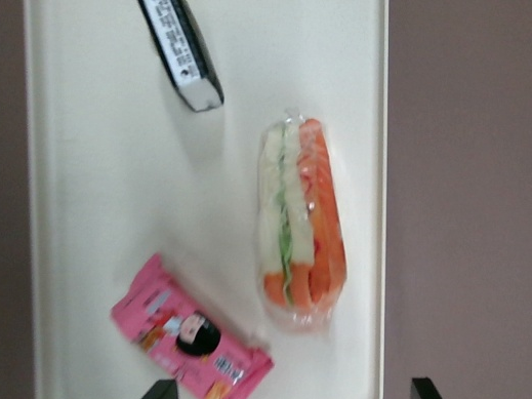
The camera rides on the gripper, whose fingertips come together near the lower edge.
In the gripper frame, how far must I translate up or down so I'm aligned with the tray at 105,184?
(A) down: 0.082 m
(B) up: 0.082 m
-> (B) up: 0.082 m
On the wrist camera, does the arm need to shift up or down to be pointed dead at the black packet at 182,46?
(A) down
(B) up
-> (B) up
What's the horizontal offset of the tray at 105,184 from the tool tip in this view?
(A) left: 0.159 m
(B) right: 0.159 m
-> (A) left: 0.159 m
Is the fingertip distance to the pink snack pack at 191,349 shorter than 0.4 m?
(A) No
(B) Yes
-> (B) Yes
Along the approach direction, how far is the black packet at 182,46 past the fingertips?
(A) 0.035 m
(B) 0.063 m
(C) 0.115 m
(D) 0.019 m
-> (C) 0.115 m
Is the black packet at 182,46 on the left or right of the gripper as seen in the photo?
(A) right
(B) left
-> (B) left
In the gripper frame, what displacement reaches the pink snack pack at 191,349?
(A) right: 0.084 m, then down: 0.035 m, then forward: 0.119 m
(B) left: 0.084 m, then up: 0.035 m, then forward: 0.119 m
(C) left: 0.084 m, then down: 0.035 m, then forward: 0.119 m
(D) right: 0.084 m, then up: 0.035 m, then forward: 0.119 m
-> (C) left: 0.084 m, then down: 0.035 m, then forward: 0.119 m
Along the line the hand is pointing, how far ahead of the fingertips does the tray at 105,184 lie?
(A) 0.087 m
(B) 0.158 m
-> (B) 0.158 m
